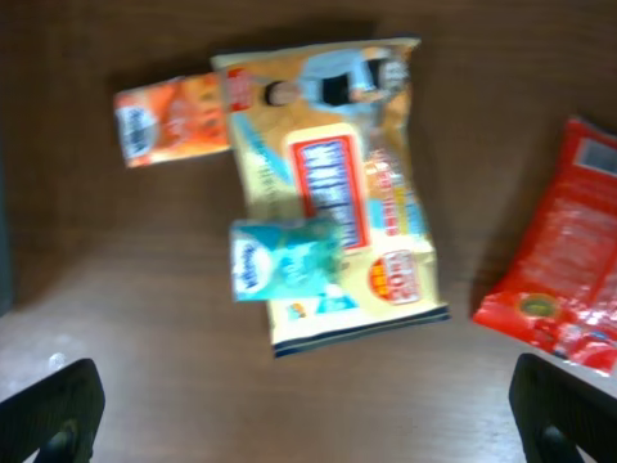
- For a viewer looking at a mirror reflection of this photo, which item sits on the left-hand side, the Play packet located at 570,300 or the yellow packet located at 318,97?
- the Play packet
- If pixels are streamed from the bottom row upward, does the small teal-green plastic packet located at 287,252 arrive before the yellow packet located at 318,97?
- yes
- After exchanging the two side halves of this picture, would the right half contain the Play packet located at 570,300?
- no
